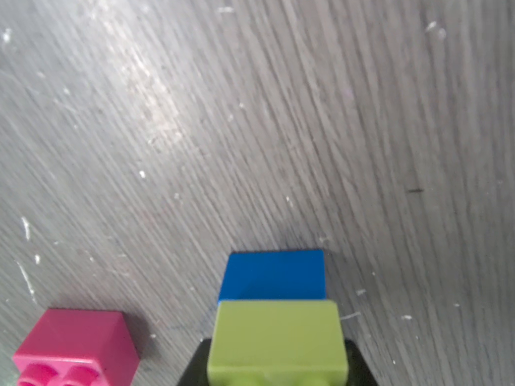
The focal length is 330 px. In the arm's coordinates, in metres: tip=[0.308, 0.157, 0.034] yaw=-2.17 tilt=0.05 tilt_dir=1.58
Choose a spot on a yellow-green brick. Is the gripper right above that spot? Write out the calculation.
Yellow-green brick: pixel (275, 330)
Going straight down, the gripper lands at: (288, 356)
Error right in the image ~ -0.004 m
Error up in the image ~ 0.014 m
Image right, in the arm's axes = (cos(yaw), sin(yaw)) = (cos(-2.17), sin(-2.17)) = (-0.564, -0.826)
Image up, in the arm's axes = (-sin(yaw), cos(yaw)) = (0.826, -0.564)
Move = error right * image right + error up * image up = -0.004 * (-0.564, -0.826) + 0.014 * (0.826, -0.564) = (0.014, -0.005) m
Target = tip + move = (0.308, 0.157) + (0.014, -0.005) = (0.322, 0.152) m
Length of the move = sqrt(0.014**2 + (-0.005)**2) = 0.015 m
Lined up (within 0.02 m)? 0.015 < 0.02, so yes
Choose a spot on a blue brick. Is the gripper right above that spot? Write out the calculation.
Blue brick: pixel (273, 276)
Going straight down, the gripper lands at: (288, 356)
Error right in the image ~ -0.006 m
Error up in the image ~ 0.012 m
Image right, in the arm's axes = (cos(yaw), sin(yaw)) = (cos(-2.17), sin(-2.17)) = (-0.564, -0.826)
Image up, in the arm's axes = (-sin(yaw), cos(yaw)) = (0.826, -0.564)
Move = error right * image right + error up * image up = -0.006 * (-0.564, -0.826) + 0.012 * (0.826, -0.564) = (0.013, -0.002) m
Target = tip + move = (0.308, 0.157) + (0.013, -0.002) = (0.321, 0.155) m
Length of the move = sqrt(0.013**2 + (-0.002)**2) = 0.013 m
Lined up (within 0.02 m)? 0.013 < 0.02, so yes
